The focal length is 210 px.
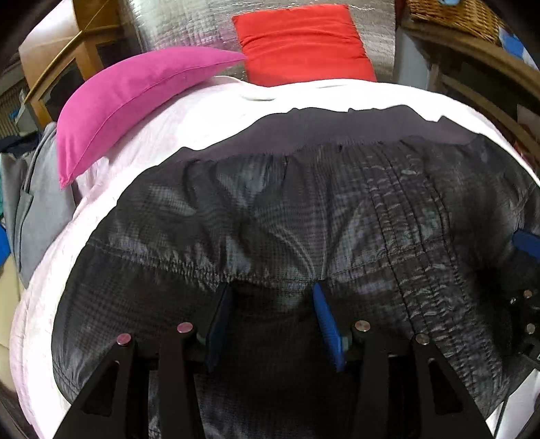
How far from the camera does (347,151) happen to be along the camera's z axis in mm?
154

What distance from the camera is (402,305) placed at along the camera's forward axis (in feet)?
0.284

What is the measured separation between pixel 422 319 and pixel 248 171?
0.153 metres

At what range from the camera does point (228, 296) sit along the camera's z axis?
0.326 feet

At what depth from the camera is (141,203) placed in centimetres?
15.2

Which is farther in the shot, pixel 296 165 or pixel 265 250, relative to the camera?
pixel 296 165

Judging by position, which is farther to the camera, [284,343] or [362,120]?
[362,120]

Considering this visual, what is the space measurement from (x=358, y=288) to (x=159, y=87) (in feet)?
1.270

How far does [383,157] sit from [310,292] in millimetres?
114

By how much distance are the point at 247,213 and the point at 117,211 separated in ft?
0.401

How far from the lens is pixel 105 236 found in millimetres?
136

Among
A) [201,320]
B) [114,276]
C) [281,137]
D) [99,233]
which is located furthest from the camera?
[281,137]

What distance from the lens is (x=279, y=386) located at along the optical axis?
7.3 centimetres

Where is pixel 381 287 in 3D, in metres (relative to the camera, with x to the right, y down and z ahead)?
(0.060, 0.036, 0.097)

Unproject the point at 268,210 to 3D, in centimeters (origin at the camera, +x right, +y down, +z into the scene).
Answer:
(-0.1, -0.6, 13.9)

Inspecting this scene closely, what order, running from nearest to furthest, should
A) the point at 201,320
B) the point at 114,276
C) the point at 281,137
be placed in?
1. the point at 201,320
2. the point at 114,276
3. the point at 281,137

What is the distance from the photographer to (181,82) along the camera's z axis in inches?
11.54

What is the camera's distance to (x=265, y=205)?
5.65 inches

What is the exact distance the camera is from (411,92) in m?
0.371

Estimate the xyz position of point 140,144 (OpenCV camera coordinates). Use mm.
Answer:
(-245, -147, 329)

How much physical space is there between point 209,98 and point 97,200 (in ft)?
0.955

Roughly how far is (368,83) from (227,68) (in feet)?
1.136

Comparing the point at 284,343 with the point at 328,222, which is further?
the point at 328,222
